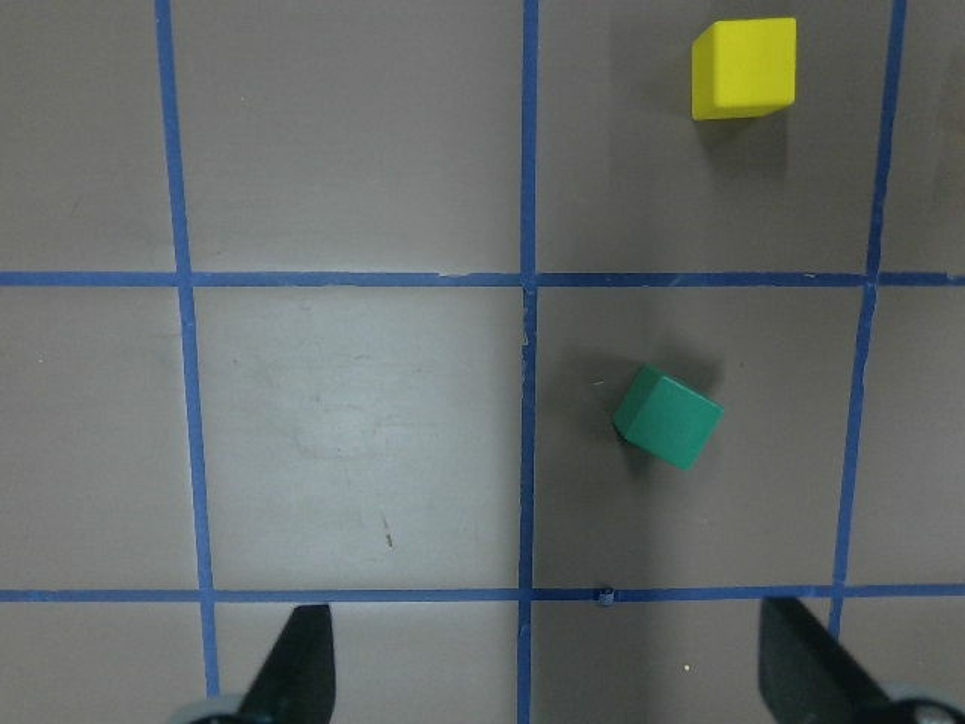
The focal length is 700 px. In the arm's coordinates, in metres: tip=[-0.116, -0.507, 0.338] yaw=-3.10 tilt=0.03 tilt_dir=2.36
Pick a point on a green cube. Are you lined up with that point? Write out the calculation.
Green cube: pixel (665, 418)
Going straight down, the gripper lands at: (496, 379)
Gap right in the image ~ 0.107 m
Gap up in the image ~ -0.019 m
Image right, in the arm's axes = (cos(yaw), sin(yaw)) = (cos(-3.10), sin(-3.10)) = (-0.999, -0.042)
Image up, in the arm's axes = (-sin(yaw), cos(yaw)) = (0.042, -0.999)
Move = gap right * image right + gap up * image up = 0.107 * (-0.999, -0.042) + (-0.019) * (0.042, -0.999) = (-0.108, 0.014) m
New position = tip + move = (-0.116, -0.507) + (-0.108, 0.014) = (-0.224, -0.493) m
Distance to move = sqrt((-0.108)**2 + 0.014**2) = 0.109 m
Lined up (within 0.02 m)? 0.109 >= 0.02, so no
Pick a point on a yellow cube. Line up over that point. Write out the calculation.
Yellow cube: pixel (745, 59)
Going straight down, the gripper lands at: (496, 379)
Gap right in the image ~ 0.150 m
Gap up in the image ~ 0.199 m
Image right, in the arm's axes = (cos(yaw), sin(yaw)) = (cos(-3.10), sin(-3.10)) = (-0.999, -0.042)
Image up, in the arm's axes = (-sin(yaw), cos(yaw)) = (0.042, -0.999)
Move = gap right * image right + gap up * image up = 0.150 * (-0.999, -0.042) + 0.199 * (0.042, -0.999) = (-0.141, -0.205) m
New position = tip + move = (-0.116, -0.507) + (-0.141, -0.205) = (-0.257, -0.712) m
Distance to move = sqrt((-0.141)**2 + (-0.205)**2) = 0.249 m
Lined up already (within 0.02 m)? 0.249 >= 0.02, so no
